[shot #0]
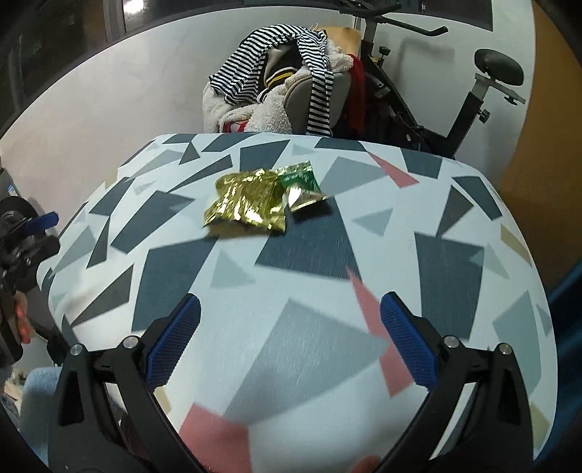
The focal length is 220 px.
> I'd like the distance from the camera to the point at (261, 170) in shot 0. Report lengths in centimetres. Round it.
35
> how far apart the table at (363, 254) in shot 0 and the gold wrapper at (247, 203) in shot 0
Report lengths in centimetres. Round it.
16
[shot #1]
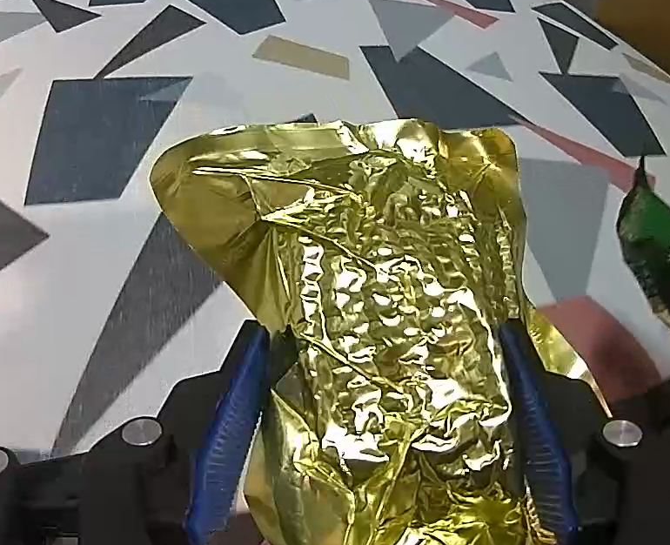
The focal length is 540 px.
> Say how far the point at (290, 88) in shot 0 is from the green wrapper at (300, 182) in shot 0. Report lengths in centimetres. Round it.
42
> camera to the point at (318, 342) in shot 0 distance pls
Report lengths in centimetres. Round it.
19
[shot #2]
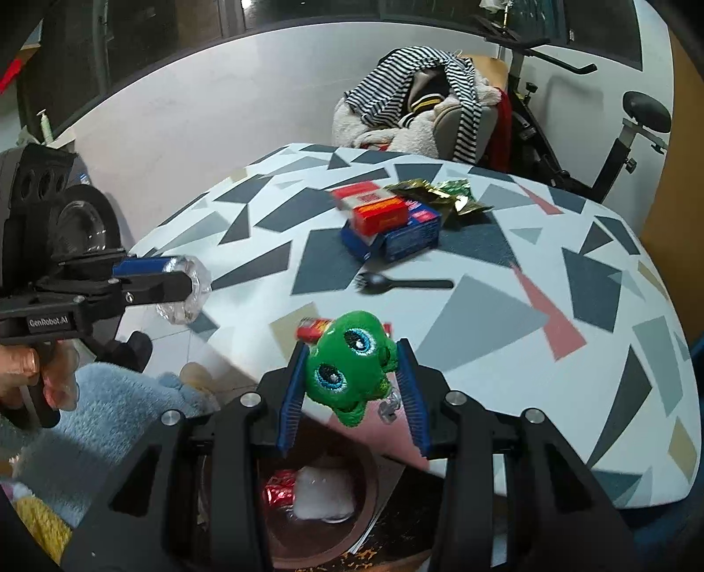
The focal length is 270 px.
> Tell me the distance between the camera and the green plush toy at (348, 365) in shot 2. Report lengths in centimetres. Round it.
11
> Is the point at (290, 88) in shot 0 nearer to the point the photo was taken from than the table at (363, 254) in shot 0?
no
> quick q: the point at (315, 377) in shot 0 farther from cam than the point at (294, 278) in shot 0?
no
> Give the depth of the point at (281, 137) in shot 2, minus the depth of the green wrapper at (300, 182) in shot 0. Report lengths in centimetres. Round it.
78
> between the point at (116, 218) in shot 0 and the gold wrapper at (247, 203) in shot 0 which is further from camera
point at (116, 218) in shot 0
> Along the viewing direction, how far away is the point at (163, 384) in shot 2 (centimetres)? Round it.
46
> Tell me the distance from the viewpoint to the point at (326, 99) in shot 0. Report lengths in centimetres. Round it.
61
